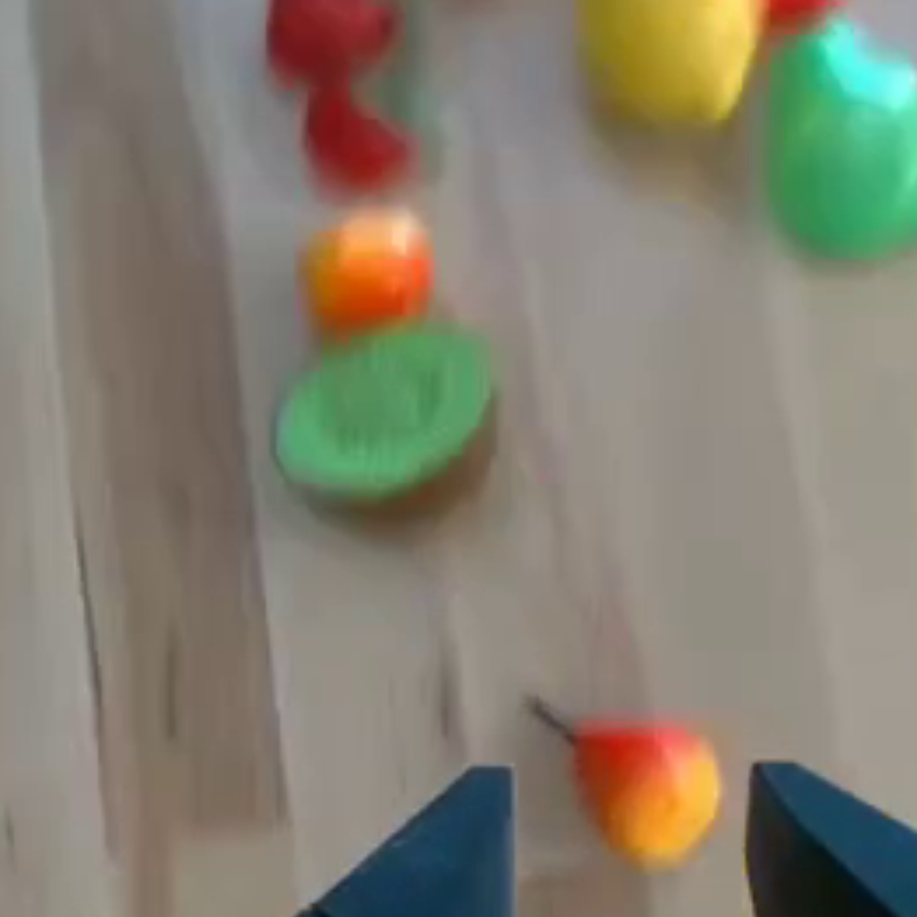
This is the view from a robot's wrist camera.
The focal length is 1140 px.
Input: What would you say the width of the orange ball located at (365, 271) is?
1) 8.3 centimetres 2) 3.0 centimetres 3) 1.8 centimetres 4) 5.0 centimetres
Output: 2) 3.0 centimetres
